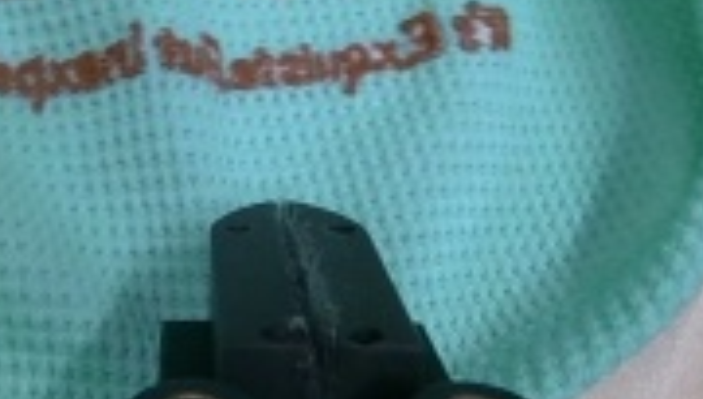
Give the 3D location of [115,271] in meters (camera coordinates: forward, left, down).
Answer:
(0.091, 0.026, 0.008)

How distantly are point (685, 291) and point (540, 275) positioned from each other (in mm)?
20

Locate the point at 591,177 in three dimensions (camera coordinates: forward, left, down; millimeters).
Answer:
(134, -35, -3)

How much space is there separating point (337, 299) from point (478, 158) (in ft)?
0.17

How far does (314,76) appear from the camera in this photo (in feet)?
0.41

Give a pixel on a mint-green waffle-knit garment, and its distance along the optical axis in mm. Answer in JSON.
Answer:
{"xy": [162, 146], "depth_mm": 96}

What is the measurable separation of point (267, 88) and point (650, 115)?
5.9 centimetres

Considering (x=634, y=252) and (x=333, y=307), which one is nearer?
(x=333, y=307)

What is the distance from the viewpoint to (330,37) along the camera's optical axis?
127 mm

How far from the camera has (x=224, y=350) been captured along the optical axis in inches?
2.93

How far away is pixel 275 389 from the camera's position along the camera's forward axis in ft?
0.25

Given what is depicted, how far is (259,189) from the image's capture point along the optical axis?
99 mm

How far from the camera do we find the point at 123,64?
0.11m

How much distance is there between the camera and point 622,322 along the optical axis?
12.5cm

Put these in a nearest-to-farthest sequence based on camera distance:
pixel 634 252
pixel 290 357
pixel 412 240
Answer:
pixel 290 357, pixel 412 240, pixel 634 252

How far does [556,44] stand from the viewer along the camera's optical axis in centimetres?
13.9

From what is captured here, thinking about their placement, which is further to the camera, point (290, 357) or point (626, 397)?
point (626, 397)

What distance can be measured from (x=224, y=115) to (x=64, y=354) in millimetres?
42
